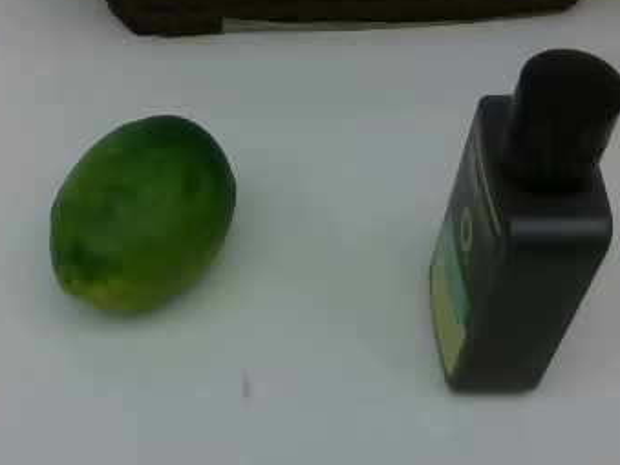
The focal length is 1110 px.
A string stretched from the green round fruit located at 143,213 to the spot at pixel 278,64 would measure 0.165 m.
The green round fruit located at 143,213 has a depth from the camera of 0.390 m.
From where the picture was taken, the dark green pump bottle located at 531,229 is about 0.348 m away.
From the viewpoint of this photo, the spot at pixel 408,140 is 0.511 m away.
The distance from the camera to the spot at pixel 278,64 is 0.531 m.
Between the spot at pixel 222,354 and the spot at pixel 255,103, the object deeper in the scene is the spot at pixel 255,103.
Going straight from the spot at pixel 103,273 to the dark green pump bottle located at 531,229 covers 0.148 m.
